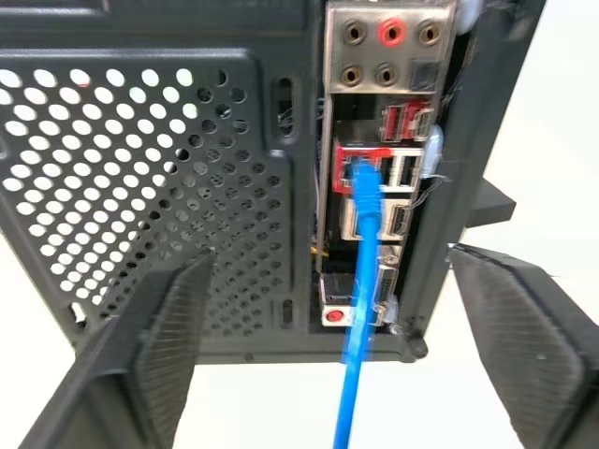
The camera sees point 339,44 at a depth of 11.0 cm.
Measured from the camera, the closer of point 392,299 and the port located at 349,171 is the port located at 349,171.
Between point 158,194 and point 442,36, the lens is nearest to point 442,36.
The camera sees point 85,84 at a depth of 11.1 cm.
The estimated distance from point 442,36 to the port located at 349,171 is 5.1 cm.
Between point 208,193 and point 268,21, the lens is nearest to point 268,21.
